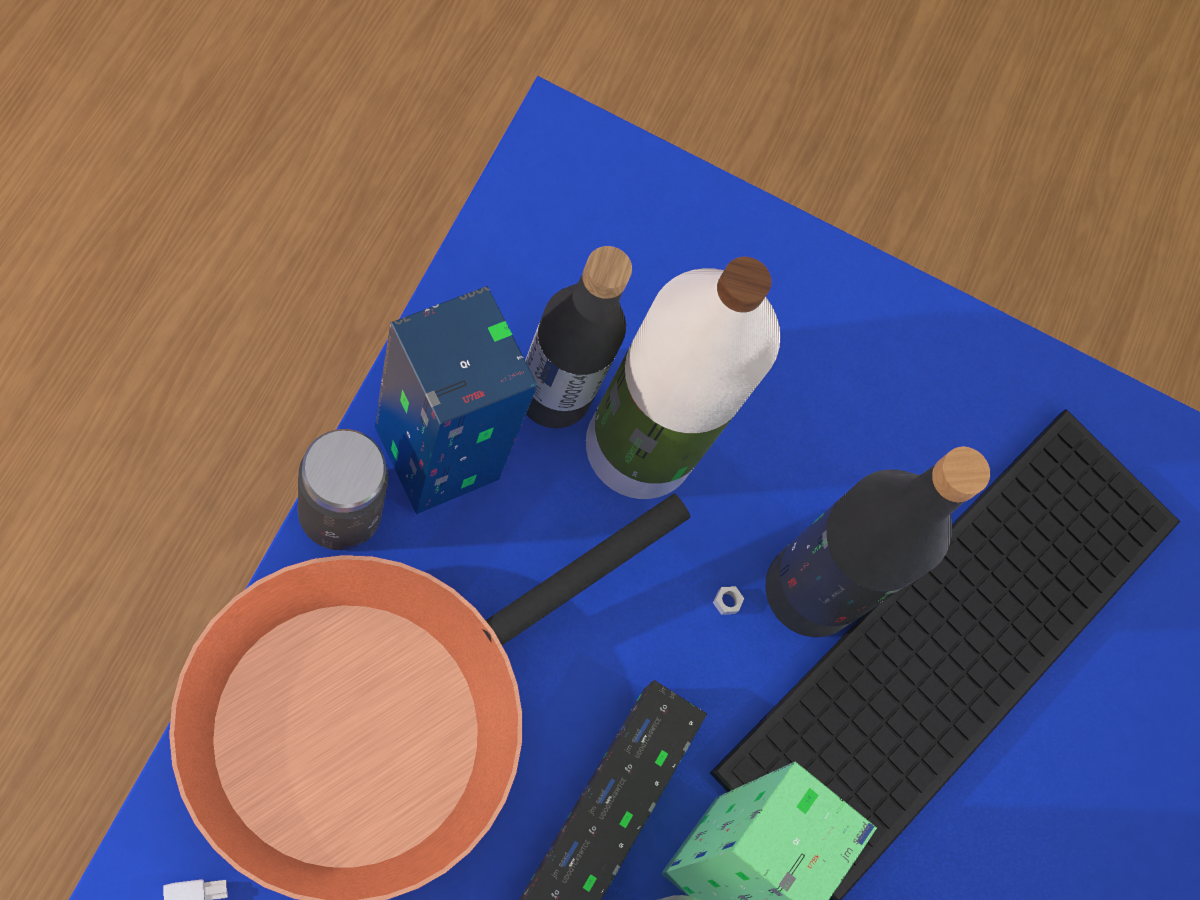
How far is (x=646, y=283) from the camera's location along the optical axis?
128.7 cm

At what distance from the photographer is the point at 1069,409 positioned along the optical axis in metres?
1.322

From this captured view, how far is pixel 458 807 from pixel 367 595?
0.166m

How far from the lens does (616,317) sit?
42.64 inches

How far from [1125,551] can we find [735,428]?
0.330 metres

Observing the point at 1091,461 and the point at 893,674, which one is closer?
the point at 893,674

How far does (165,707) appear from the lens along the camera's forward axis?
70.27 inches

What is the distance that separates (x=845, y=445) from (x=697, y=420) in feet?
0.831

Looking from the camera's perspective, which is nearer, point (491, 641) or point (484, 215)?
point (491, 641)

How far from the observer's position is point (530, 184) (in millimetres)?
1297

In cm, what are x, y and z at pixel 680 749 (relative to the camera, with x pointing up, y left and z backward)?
(-21.5, -5.8, -113.1)

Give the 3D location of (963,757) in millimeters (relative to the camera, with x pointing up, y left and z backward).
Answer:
(-232, -275, -1192)

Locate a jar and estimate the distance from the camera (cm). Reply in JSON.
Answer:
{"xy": [341, 489], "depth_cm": 107.2}

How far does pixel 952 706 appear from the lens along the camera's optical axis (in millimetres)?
1200

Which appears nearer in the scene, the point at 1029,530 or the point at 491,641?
the point at 491,641

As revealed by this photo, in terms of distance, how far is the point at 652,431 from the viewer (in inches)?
43.11

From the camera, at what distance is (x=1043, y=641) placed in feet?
4.040

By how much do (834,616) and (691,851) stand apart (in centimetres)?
20.0
